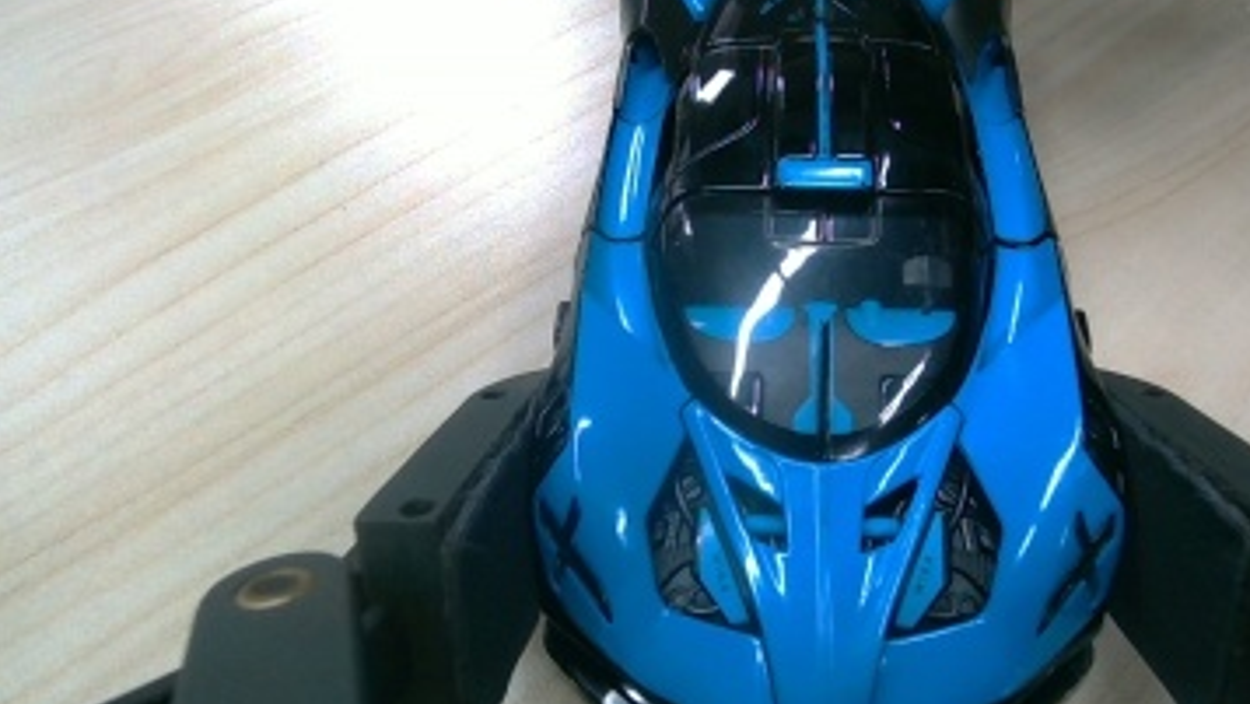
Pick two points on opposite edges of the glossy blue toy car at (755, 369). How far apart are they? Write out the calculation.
Physical size ~ 5.7 cm
Endpoints: (554, 369), (1090, 369)
Size in the image = 1090 - 554 = 536 px
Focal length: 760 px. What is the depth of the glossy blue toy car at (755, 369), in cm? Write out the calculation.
Distance = focal length * physical size / size in the image = 760 * 5.7 / 536 = 8.1 cm
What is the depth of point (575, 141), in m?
0.145
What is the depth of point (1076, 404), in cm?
7.8
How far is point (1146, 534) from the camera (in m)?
0.076
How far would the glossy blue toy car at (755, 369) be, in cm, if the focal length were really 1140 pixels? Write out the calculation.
Distance = focal length * physical size / size in the image = 1140 * 5.7 / 536 = 12.1 cm
